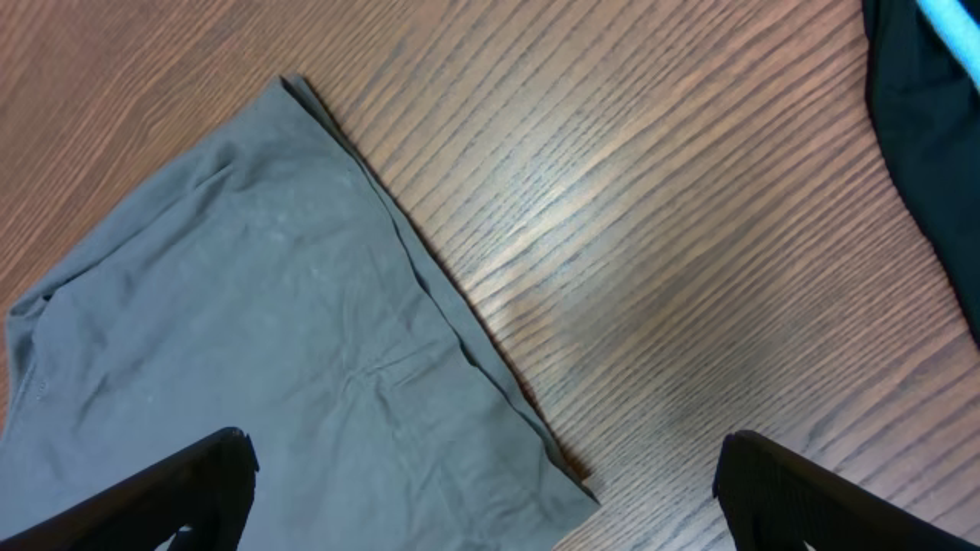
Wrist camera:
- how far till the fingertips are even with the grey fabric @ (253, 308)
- About 19.0 cm
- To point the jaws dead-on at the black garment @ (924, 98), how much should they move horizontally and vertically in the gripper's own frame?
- 18.8 cm right, 5.2 cm up
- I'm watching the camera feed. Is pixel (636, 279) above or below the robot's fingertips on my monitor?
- Above
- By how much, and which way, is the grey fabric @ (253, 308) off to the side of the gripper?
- 14.1 cm left
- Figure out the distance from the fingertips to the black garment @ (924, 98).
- About 24.9 cm
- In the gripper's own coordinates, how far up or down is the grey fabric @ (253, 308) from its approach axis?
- 7.2 cm down
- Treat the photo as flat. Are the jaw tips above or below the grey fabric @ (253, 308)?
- Below
